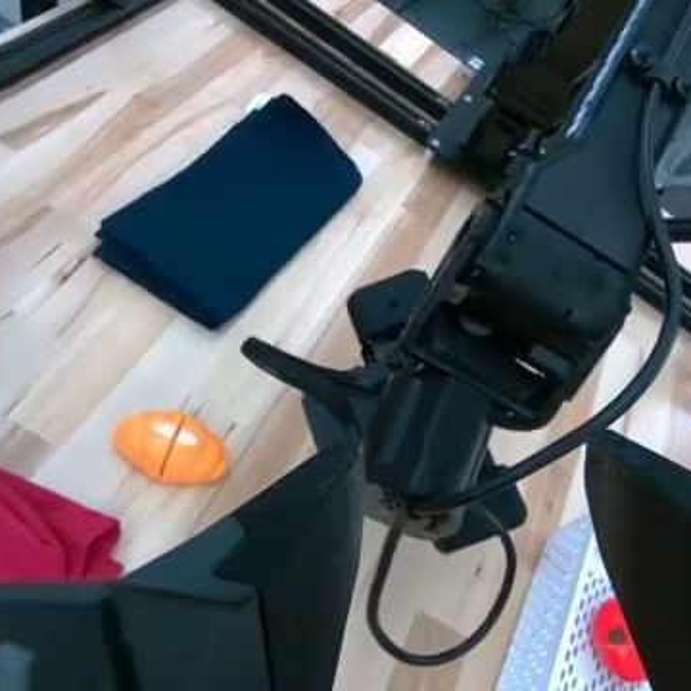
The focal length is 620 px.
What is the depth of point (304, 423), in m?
0.48
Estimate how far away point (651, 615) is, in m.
0.08
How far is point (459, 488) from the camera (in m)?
0.27
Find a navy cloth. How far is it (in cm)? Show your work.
Location: (210, 233)
Opposite edges: (187, 168), (283, 265)
Span in the image = √((283 − 187)² + (265 − 168)²) = 136 px
True span ≈ 11.7 cm
Distance from the camera = focal length × true span ÷ span in the image = 620 × 11.7 ÷ 136 = 53.3 cm
